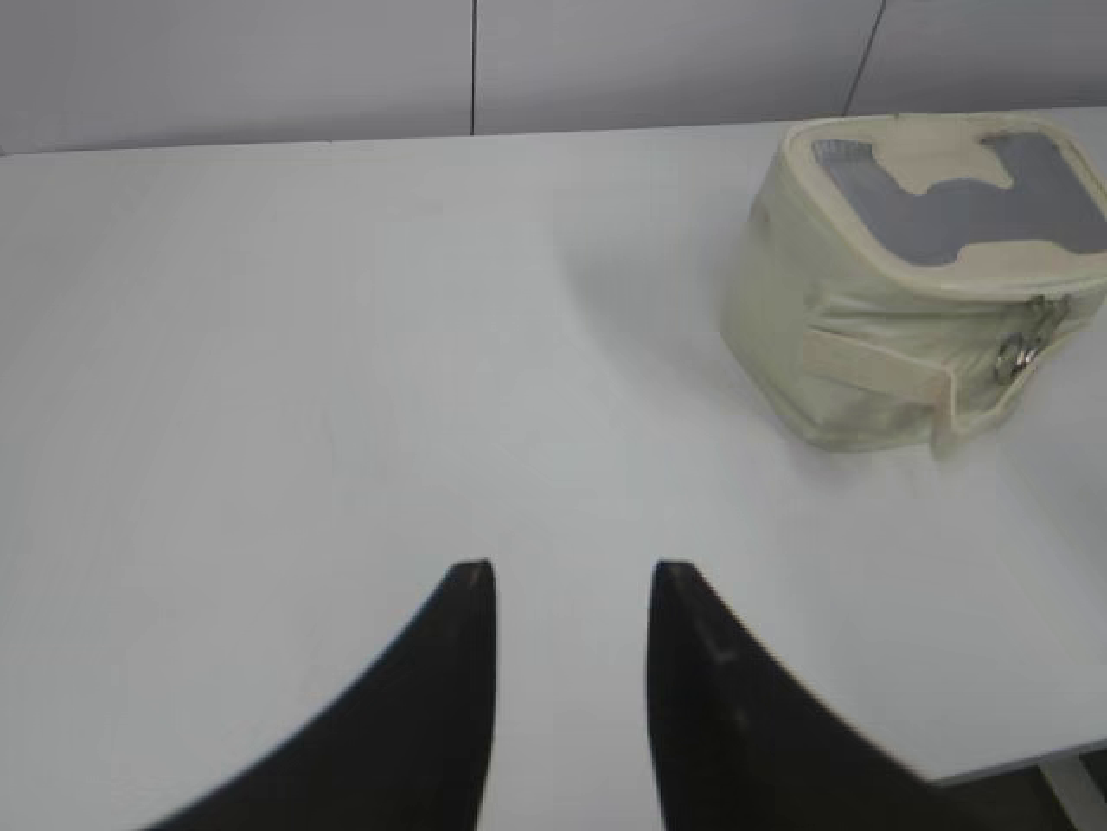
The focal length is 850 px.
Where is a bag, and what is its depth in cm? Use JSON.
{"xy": [917, 279], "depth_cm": 39.1}
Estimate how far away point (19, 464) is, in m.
0.441
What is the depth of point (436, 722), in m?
0.078
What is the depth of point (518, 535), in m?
0.438
